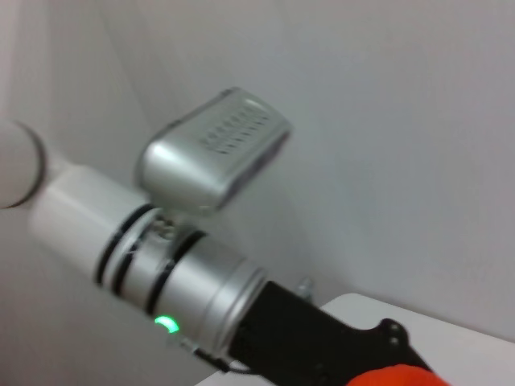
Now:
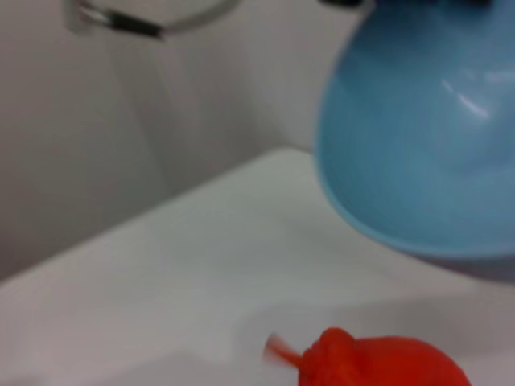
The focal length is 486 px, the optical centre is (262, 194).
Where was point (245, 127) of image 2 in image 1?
[303, 268]
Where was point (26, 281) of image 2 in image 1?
out of view
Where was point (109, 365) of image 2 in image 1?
out of view
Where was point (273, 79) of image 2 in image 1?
[326, 229]
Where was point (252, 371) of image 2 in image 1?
out of view
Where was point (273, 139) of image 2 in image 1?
[330, 279]
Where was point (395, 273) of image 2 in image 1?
out of view
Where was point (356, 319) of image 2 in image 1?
out of view
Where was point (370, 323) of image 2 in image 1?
out of view
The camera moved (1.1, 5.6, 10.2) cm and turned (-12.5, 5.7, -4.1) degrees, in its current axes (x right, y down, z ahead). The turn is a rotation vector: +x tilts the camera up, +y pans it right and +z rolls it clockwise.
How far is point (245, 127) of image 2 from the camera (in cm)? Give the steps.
Same point in image 1: (303, 268)
Lens distortion: small
Without the rotation = (303, 268) rotated by (12.5, -5.7, 4.1) degrees = (253, 162)
Parallax in y = 162 - 127 = 35 px
Pixels from centre = 162 - 194 = -32 px
Depth = (focal length * move down - pixels from centre * move ahead) / parallax = (486 * 5.6 - (-32) * 10.2) / 35 = (2721.6 - (-326.4)) / 35 = 3048 / 35 = 87.1 cm
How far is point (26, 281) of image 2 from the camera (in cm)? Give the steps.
Same point in image 1: out of view, so can't triangulate
Depth by eye ~ 64.8 cm
